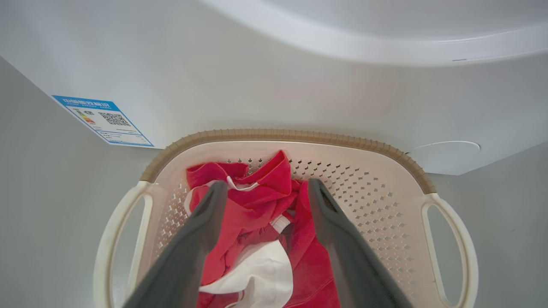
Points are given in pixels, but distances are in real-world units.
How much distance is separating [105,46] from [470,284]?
0.336 m

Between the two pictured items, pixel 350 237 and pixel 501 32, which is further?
pixel 501 32

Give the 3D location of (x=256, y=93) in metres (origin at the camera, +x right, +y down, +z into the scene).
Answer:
(-0.015, -0.051, 0.194)

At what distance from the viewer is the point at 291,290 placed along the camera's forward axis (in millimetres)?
182

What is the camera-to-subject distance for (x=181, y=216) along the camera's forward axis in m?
0.234

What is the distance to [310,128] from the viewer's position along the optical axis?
0.795 feet

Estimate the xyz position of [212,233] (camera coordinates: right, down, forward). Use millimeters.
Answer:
(-23, 33, 81)

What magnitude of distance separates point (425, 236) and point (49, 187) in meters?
0.487

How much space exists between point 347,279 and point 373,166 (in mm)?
204

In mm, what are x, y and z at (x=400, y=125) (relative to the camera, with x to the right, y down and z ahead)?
(143, -26, 234)

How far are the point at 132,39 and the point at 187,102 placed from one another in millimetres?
74

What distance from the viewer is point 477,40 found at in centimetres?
14.7

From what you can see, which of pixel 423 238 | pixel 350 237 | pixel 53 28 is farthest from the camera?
pixel 423 238

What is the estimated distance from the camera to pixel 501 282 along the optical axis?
0.980ft

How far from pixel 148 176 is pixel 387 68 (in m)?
0.223

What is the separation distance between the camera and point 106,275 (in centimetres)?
13.5

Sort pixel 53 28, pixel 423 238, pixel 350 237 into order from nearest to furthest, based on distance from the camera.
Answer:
pixel 350 237 → pixel 53 28 → pixel 423 238

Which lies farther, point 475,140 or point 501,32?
point 475,140

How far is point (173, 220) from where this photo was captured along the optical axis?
0.727 ft

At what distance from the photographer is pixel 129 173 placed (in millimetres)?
315

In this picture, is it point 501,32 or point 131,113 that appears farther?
point 131,113

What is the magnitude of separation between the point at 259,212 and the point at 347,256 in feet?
0.511

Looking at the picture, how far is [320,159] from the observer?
0.824 feet
